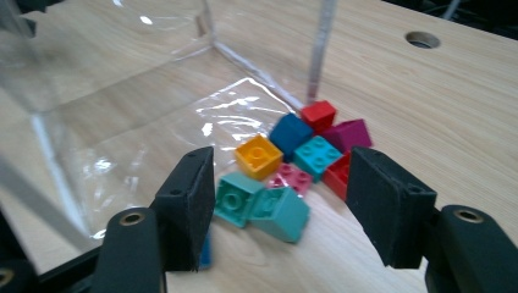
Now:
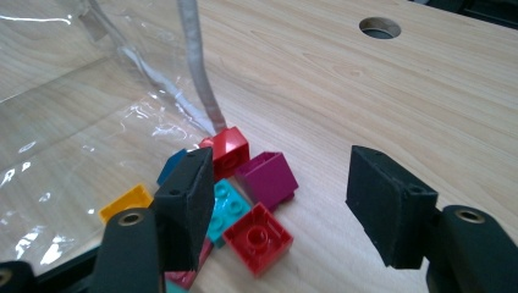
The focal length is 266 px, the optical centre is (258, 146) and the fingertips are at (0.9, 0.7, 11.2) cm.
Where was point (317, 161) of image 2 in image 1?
[381, 132]
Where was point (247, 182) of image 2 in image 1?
[339, 137]
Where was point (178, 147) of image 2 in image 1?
[275, 116]
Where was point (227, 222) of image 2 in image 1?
[327, 162]
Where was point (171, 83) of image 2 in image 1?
[263, 71]
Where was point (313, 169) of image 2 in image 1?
[378, 137]
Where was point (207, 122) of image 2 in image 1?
[295, 99]
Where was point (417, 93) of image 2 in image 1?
[456, 89]
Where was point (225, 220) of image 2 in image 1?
[325, 160]
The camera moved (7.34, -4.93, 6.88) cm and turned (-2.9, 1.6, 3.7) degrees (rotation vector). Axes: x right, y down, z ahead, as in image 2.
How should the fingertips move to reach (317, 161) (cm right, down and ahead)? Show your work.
Same point in image 1: (381, 132)
Lens distortion: small
With the camera's turn undone = (381, 132) rotated by (2.9, -1.6, -3.7) degrees = (371, 111)
Shift in x = 371 - 317 = 54 px
Pixels from centre = 371 - 258 = 113 px
Depth = (focal length * move right - pixels from centre * move ahead) / shift = (266 * 7.34 - 113 * 6.88) / 54 = (1952.44 - 777.44) / 54 = 1175 / 54 = 21.8 cm
Right of the camera = (x - centre x) * depth / focal length = (317 - 258) * 21.8 / 266 = 4.8 cm
Down from the camera = (y - centre y) * depth / focal length = (161 - 146) * 21.8 / 266 = 1.2 cm
From the fingertips = (right, down, depth) - fingertips = (4.8, 1.2, 21.8) - (0.9, 0.7, 11.2) = (3.9, 0.5, 10.6) cm
Between the fingers? no
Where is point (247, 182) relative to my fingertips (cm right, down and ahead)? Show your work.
Same point in image 1: (339, 137)
Lens distortion: small
With the camera's turn undone = (339, 137) rotated by (2.9, -1.6, -3.7) degrees = (330, 119)
Shift in x = 330 - 247 = 83 px
Pixels from centre = 330 - 258 = 72 px
Depth = (focal length * move right - pixels from centre * move ahead) / shift = (266 * 7.34 - 72 * 6.88) / 83 = (1952.44 - 495.36) / 83 = 1457.08 / 83 = 17.6 cm
Right of the camera = (x - centre x) * depth / focal length = (247 - 258) * 17.6 / 266 = -0.7 cm
Down from the camera = (y - centre y) * depth / focal length = (182 - 146) * 17.6 / 266 = 2.4 cm
From the fingertips = (right, down, depth) - fingertips = (-0.7, 2.4, 17.6) - (0.9, 0.7, 11.2) = (-1.6, 1.7, 6.4) cm
Between the fingers? no
